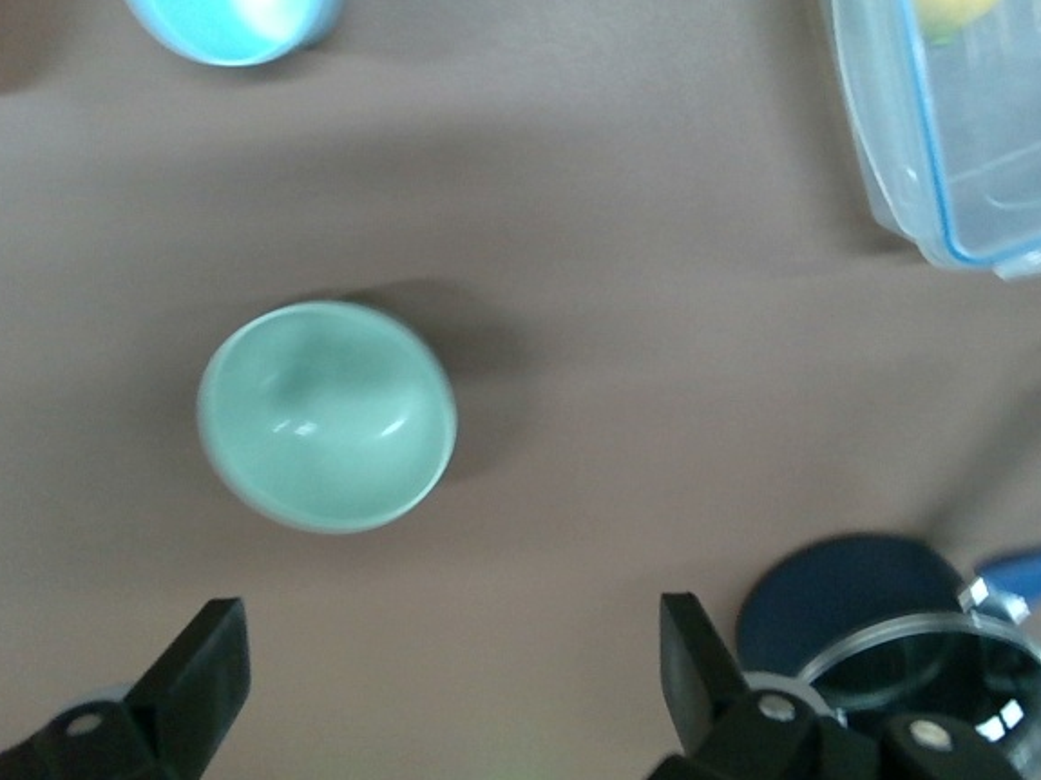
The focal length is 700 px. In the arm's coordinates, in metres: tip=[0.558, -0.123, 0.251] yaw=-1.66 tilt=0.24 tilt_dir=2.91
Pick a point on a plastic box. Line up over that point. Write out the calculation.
Plastic box: at (962, 118)
Where the gripper would land: (493, 295)
Error right in the image ~ 0.240 m
Error up in the image ~ 0.096 m
Image right, in the arm's axes = (cos(yaw), sin(yaw)) = (cos(-1.66), sin(-1.66)) = (-0.089, -0.996)
Image up, in the arm's axes = (-sin(yaw), cos(yaw)) = (0.996, -0.089)
Move = error right * image right + error up * image up = 0.240 * (-0.089, -0.996) + 0.096 * (0.996, -0.089) = (0.074, -0.248) m
Target = tip + move = (0.558, -0.123) + (0.074, -0.248) = (0.632, -0.371) m
Length of the move = sqrt(0.074**2 + (-0.248)**2) = 0.259 m
Lined up to begin with (within 0.02 m)? 0.259 >= 0.02, so no
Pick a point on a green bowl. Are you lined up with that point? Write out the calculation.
Green bowl: at (326, 413)
Where the gripper would land: (493, 295)
Error right in the image ~ -0.101 m
Error up in the image ~ -0.068 m
Image right, in the arm's axes = (cos(yaw), sin(yaw)) = (cos(-1.66), sin(-1.66)) = (-0.089, -0.996)
Image up, in the arm's axes = (-sin(yaw), cos(yaw)) = (0.996, -0.089)
Move = error right * image right + error up * image up = -0.101 * (-0.089, -0.996) + (-0.068) * (0.996, -0.089) = (-0.059, 0.107) m
Target = tip + move = (0.558, -0.123) + (-0.059, 0.107) = (0.499, -0.016) m
Length of the move = sqrt((-0.059)**2 + 0.107**2) = 0.122 m
Lined up (within 0.02 m)? 0.122 >= 0.02, so no
